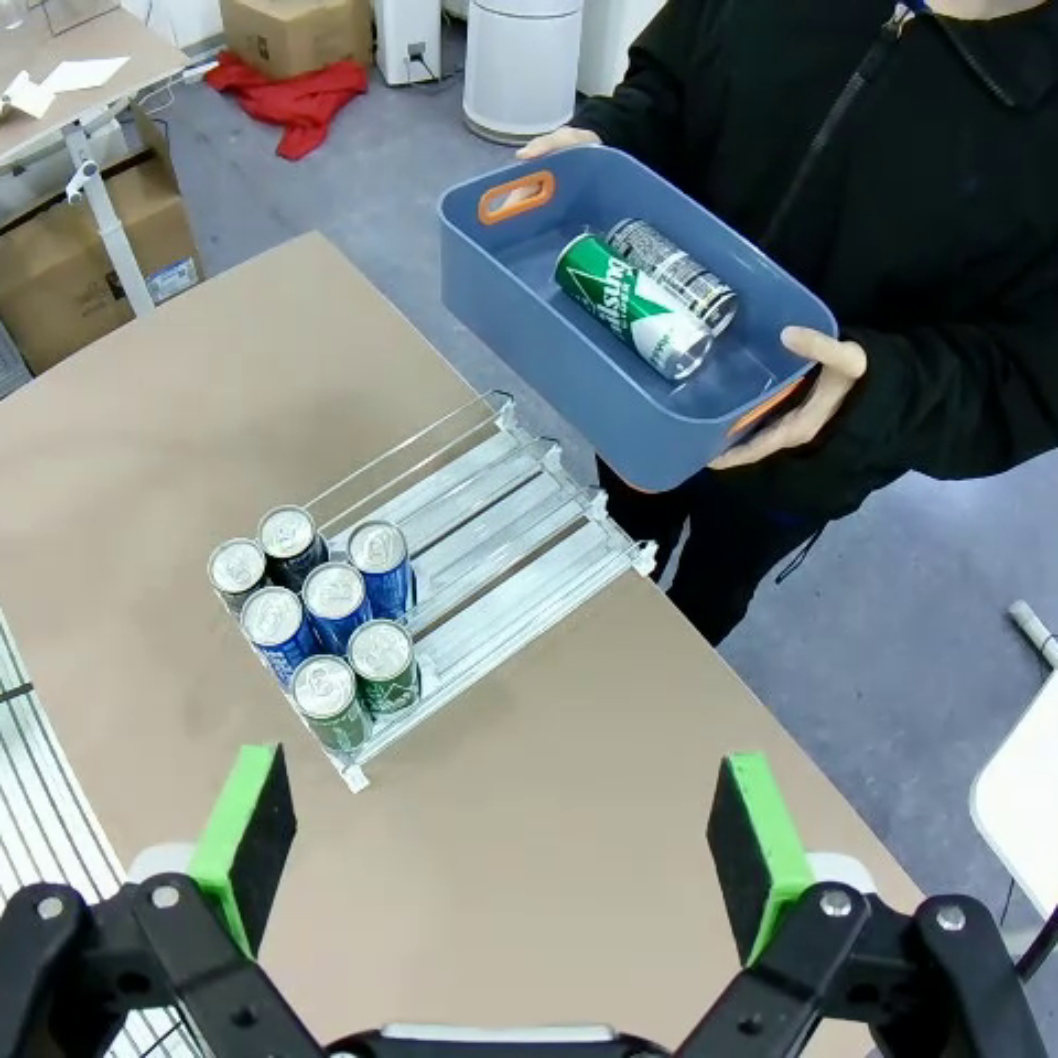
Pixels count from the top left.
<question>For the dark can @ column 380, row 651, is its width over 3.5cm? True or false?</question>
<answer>True</answer>
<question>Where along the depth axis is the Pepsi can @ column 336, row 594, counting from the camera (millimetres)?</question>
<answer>638mm</answer>
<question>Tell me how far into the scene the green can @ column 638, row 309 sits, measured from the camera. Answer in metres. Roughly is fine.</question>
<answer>0.57m</answer>
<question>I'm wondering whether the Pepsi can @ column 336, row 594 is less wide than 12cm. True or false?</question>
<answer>True</answer>
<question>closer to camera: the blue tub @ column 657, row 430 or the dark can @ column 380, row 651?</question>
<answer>The blue tub</answer>
